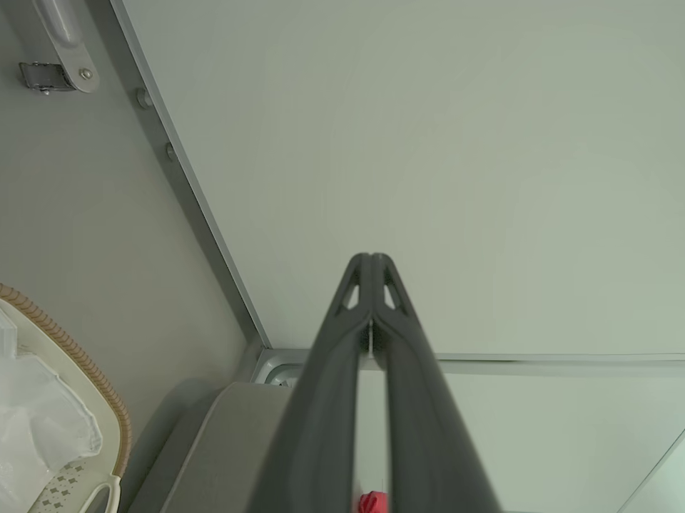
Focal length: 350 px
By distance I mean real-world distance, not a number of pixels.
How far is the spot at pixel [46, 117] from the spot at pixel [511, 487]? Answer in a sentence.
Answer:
The distance from the spot at pixel [46, 117] to the spot at pixel [511, 487] is 159.6 centimeters.
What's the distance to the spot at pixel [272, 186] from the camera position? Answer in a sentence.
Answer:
The spot at pixel [272, 186] is at a depth of 64.7 centimeters.
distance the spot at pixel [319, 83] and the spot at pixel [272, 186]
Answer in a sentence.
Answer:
The Euclidean distance from the spot at pixel [319, 83] to the spot at pixel [272, 186] measures 20.5 centimeters.
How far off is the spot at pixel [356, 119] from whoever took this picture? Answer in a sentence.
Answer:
In this image, the depth of the spot at pixel [356, 119] is roughly 54.5 centimeters.
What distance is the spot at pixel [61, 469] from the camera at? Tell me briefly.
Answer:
The spot at pixel [61, 469] sits 41.3 centimeters from the camera.
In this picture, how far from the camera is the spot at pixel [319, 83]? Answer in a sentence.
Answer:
The z-distance from the camera to the spot at pixel [319, 83] is 52.2 centimeters.
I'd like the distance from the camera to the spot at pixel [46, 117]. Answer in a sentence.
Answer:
Relative to the camera, the spot at pixel [46, 117] sits at a depth of 47.9 centimeters.
